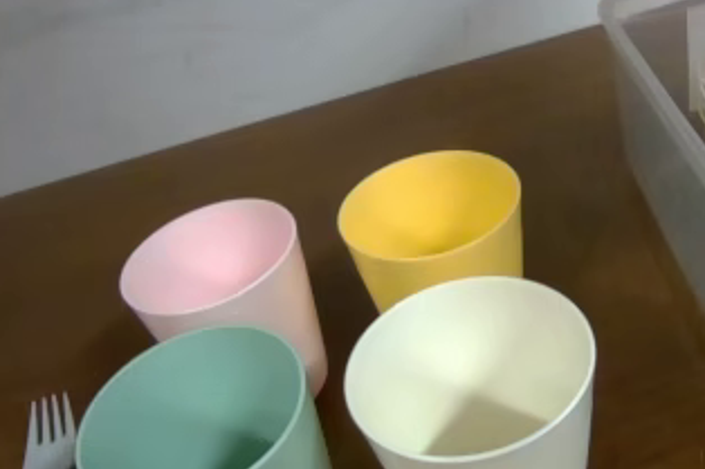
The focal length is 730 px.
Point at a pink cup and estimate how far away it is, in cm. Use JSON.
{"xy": [216, 274], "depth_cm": 34.0}
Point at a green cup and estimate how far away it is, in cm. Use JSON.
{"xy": [205, 467], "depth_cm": 29.0}
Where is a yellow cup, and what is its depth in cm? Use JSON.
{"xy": [429, 214], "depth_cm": 33.6}
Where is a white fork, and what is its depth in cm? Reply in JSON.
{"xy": [50, 431], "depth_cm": 36.2}
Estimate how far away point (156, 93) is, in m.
0.580
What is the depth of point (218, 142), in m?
0.597
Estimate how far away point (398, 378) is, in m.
0.250
